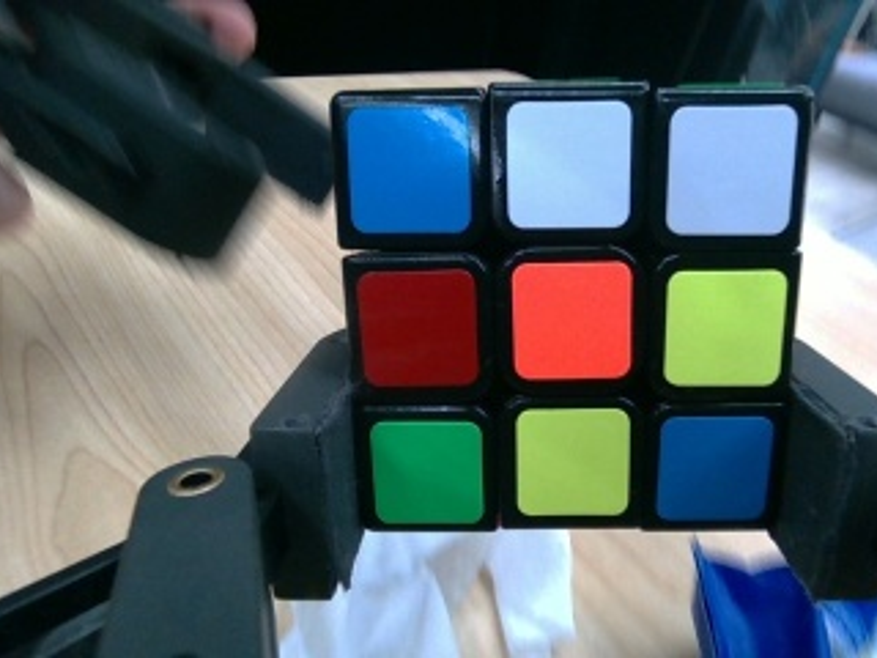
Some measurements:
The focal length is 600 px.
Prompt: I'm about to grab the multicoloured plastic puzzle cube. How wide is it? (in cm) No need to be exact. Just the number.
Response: 6

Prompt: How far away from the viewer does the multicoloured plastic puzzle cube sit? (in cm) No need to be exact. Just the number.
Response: 7

